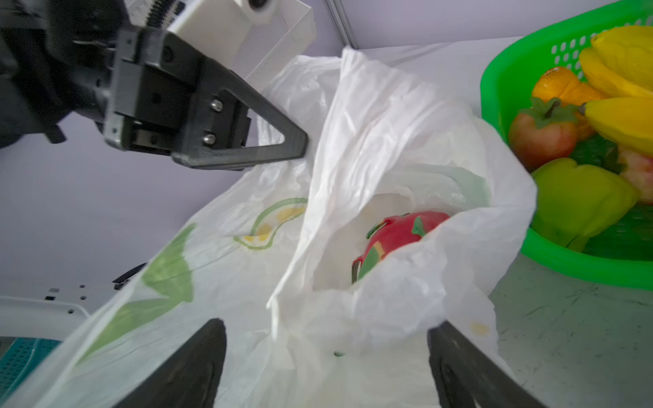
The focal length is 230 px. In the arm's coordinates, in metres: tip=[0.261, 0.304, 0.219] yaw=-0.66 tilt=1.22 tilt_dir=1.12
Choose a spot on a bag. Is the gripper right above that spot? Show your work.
Bag: pixel (366, 129)
Where the gripper would land: (424, 371)
Gap right in the image ≈ 0.041 m (measured in the arm's xy plane; from this camera angle, the point appears left of the landing spot)
Gap up in the image ≈ 0.067 m
Image right, in the arm's axes = (cos(yaw), sin(yaw)) = (cos(-0.66), sin(-0.66)) = (0.790, -0.613)
Image up, in the arm's axes = (-sin(yaw), cos(yaw)) = (0.613, 0.790)
Move = gap right · image right + gap up · image up = 0.041 · (0.790, -0.613) + 0.067 · (0.613, 0.790) = (0.073, 0.028) m
Target = tip + move = (0.261, 0.304) + (0.073, 0.028) = (0.334, 0.332) m
Distance to move = √(0.073² + 0.028²) = 0.078 m
Lined up (within 0.02 m)? 0.078 ≥ 0.02, so no
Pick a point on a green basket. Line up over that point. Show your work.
Green basket: pixel (511, 82)
Where the gripper would land: (424, 371)
Gap right in the image ≈ 0.185 m
Gap up in the image ≈ 0.246 m
Image right, in the arm's axes = (cos(yaw), sin(yaw)) = (cos(-0.66), sin(-0.66)) = (0.790, -0.613)
Image up, in the arm's axes = (-sin(yaw), cos(yaw)) = (0.613, 0.790)
Move = gap right · image right + gap up · image up = 0.185 · (0.790, -0.613) + 0.246 · (0.613, 0.790) = (0.297, 0.081) m
Target = tip + move = (0.261, 0.304) + (0.297, 0.081) = (0.558, 0.385) m
Distance to move = √(0.297² + 0.081²) = 0.308 m
Lined up already (within 0.02 m)? 0.308 ≥ 0.02, so no
